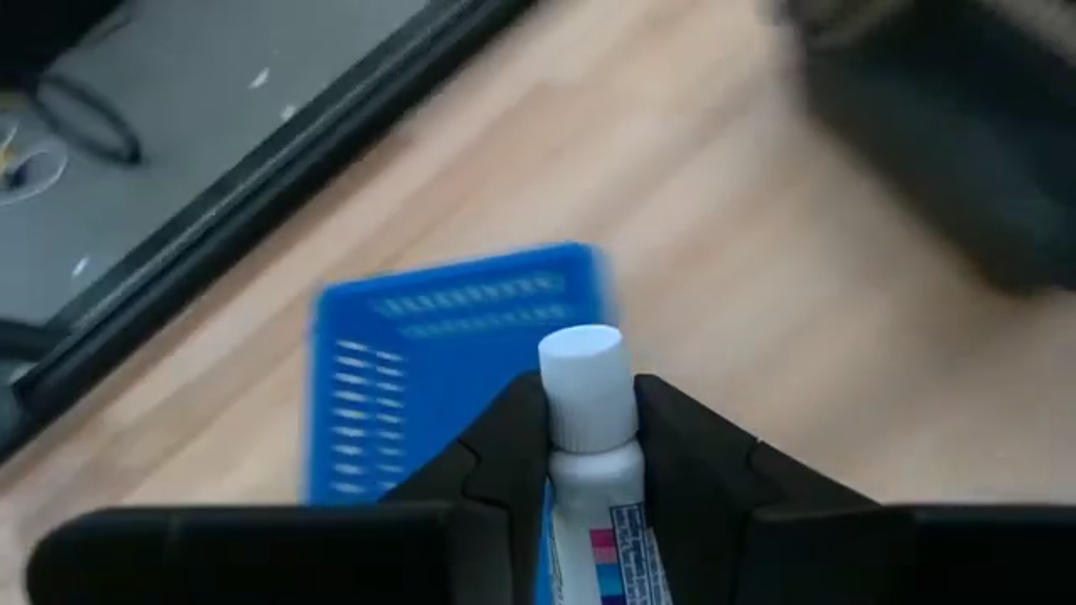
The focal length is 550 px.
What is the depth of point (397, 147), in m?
0.29
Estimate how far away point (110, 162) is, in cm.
148.4
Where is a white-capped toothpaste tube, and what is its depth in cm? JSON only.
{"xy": [602, 548], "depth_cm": 8.9}
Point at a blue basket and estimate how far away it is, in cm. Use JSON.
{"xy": [427, 335], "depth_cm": 25.0}
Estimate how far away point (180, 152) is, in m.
1.44
